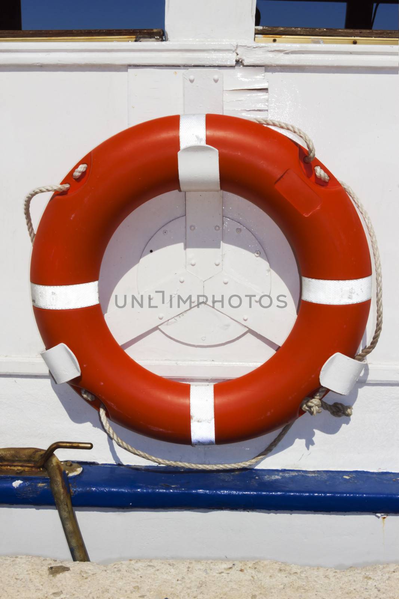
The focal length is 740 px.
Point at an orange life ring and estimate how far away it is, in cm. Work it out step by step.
Location: (248, 179)
Edge pixels: (33, 256), (368, 299)
Apparent size = √((368 − 33)² + (299 − 256)²) = 338 px
Real size ≈ 72.0 cm
Distance = focal length × real size / apparent size = 740 × 72.0 / 338 = 157.6 cm
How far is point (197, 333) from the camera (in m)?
1.70
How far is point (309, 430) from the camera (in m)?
1.72
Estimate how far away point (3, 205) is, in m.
1.69
